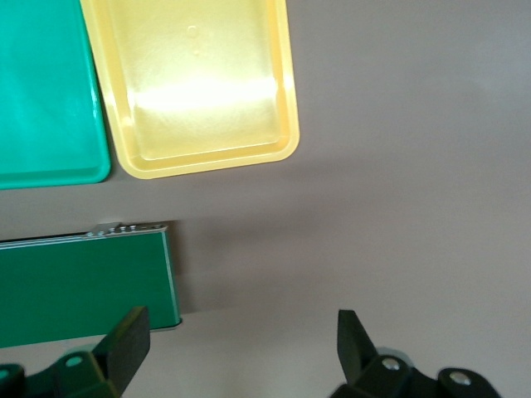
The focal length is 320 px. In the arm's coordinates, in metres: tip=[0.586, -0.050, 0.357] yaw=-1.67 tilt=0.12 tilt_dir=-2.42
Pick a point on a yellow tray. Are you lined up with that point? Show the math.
Yellow tray: at (196, 72)
Going straight down, the gripper lands at: (239, 194)
Error right in the image ≈ -0.059 m
Error up in the image ≈ 0.184 m
Image right, in the arm's axes = (cos(yaw), sin(yaw)) = (cos(-1.67), sin(-1.67)) = (-0.099, -0.995)
Image up, in the arm's axes = (-sin(yaw), cos(yaw)) = (0.995, -0.099)
Move = error right · image right + error up · image up = -0.059 · (-0.099, -0.995) + 0.184 · (0.995, -0.099) = (0.189, 0.040) m
Goal = tip + move = (0.586, -0.050) + (0.189, 0.040) = (0.775, -0.010) m
Length of the move = √(0.189² + 0.040²) = 0.193 m
Lined up (within 0.02 m)? 0.193 ≥ 0.02, so no
